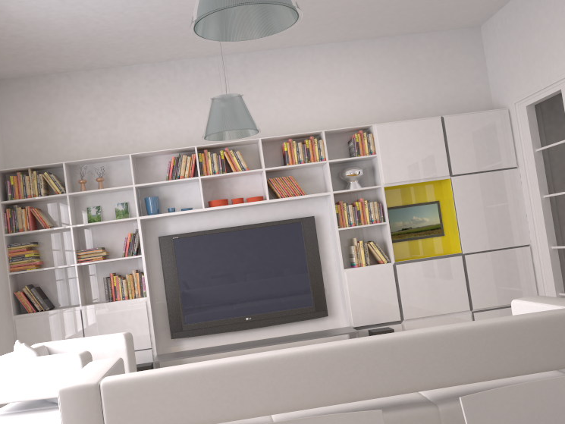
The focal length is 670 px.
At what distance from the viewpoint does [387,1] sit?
6403 mm

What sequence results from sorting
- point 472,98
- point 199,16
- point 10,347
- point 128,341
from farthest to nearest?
point 472,98, point 10,347, point 128,341, point 199,16

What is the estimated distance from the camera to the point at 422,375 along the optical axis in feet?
10.1

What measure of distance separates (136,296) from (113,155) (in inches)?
60.8

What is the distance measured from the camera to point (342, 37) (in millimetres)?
7328

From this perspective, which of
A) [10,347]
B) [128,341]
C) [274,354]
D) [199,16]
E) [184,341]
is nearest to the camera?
[199,16]

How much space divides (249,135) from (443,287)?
2.87 meters

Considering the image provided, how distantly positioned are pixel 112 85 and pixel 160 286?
222 centimetres

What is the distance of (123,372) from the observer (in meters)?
3.67

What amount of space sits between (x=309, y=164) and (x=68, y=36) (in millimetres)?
2643

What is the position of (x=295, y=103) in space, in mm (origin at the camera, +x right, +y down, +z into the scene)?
(141, -1193, 7395)

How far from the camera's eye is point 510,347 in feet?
10.3

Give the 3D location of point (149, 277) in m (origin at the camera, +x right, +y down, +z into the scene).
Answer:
(-1.38, 0.68, 6.91)

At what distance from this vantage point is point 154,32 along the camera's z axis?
6334 millimetres

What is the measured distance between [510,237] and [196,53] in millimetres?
3843

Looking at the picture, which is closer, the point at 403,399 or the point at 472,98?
the point at 403,399

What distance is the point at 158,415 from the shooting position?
9.70 feet

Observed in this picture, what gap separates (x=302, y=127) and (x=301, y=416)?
462cm

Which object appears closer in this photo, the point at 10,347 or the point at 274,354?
the point at 274,354

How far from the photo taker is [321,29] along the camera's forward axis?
22.9 ft

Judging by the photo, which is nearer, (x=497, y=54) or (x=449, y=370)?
(x=449, y=370)

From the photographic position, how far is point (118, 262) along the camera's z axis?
7007 mm

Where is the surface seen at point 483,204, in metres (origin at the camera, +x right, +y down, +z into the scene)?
(2.11, -0.08, 7.13)
